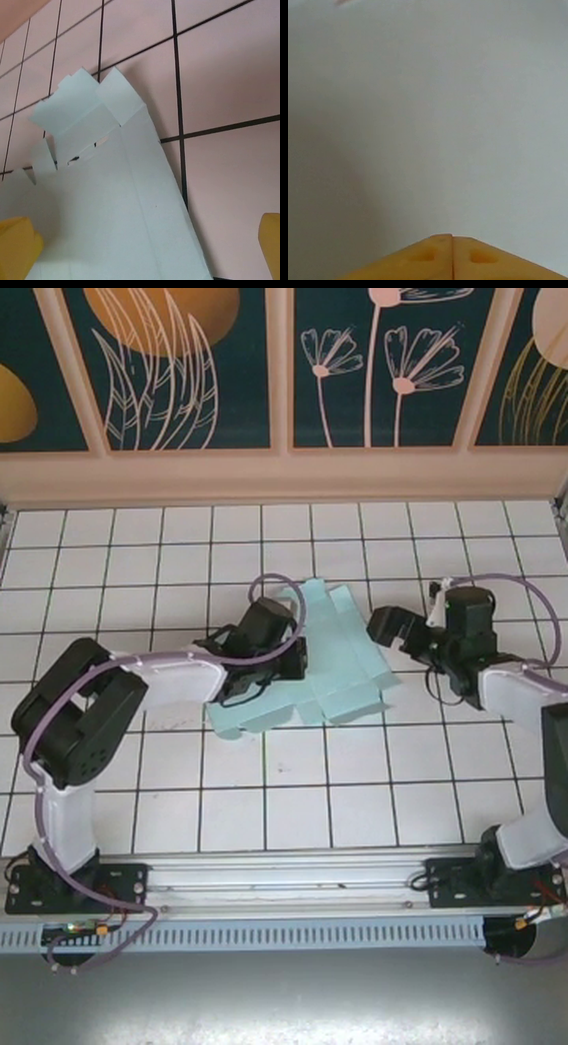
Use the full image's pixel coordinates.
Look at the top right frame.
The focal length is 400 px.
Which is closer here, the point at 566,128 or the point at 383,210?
the point at 383,210

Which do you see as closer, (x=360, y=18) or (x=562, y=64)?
(x=360, y=18)

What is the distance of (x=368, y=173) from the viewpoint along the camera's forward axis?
0.391ft

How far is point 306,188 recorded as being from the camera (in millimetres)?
113

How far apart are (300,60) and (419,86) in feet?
0.120

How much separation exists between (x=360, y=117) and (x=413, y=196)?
0.029m

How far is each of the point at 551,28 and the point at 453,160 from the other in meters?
0.067

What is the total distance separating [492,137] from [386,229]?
4.6 cm

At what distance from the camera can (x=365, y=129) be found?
12.0cm

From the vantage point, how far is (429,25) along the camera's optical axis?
13.2 centimetres

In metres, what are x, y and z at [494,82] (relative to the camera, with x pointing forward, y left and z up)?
(0.139, -0.023, 0.020)

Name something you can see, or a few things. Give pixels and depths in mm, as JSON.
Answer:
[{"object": "wide aqua panel", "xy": [426, 98], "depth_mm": 129}]

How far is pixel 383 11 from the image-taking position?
126 mm

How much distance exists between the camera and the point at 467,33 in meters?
0.137

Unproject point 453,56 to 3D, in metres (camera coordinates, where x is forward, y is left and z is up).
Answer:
(0.134, -0.009, 0.028)

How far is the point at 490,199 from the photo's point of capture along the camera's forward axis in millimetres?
133

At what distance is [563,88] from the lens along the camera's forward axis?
0.492 feet
